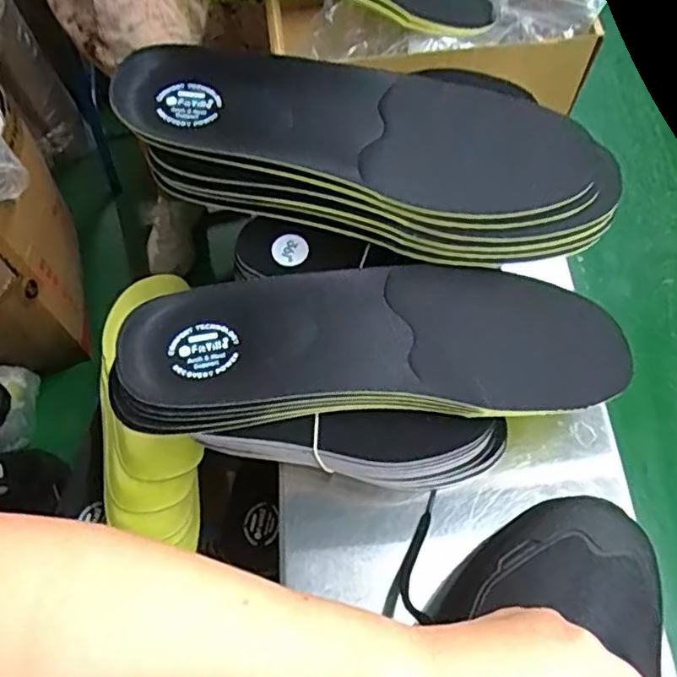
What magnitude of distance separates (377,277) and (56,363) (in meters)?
1.07

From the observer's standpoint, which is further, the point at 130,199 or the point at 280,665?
the point at 130,199

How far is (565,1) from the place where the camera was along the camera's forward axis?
1.705 ft

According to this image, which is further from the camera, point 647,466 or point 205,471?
point 205,471

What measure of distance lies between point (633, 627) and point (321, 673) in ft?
0.68

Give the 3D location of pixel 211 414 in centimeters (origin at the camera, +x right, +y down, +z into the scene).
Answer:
(-7.4, 4.5, 36.7)

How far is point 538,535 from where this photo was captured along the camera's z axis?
14.16 inches

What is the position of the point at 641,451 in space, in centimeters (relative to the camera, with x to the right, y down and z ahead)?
(22.5, 8.4, 46.7)

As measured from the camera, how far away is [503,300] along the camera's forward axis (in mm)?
413

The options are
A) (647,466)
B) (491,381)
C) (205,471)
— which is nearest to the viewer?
(491,381)

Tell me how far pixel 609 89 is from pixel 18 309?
0.98m

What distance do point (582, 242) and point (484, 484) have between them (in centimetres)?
17.6

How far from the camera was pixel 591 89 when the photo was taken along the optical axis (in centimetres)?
63.5

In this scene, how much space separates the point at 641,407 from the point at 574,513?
16.0 centimetres

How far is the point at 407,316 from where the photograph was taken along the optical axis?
0.39 metres

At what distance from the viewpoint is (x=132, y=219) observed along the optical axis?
4.670 feet

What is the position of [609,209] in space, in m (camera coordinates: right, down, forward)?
(0.181, -0.086, 0.420)

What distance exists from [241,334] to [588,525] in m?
0.23

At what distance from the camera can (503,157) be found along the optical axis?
0.41 meters

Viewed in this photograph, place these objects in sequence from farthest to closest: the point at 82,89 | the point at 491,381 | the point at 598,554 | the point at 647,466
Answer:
the point at 82,89
the point at 647,466
the point at 491,381
the point at 598,554

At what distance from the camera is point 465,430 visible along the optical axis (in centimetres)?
39.3

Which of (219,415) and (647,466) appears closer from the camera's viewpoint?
(219,415)

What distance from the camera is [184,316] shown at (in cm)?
38.7
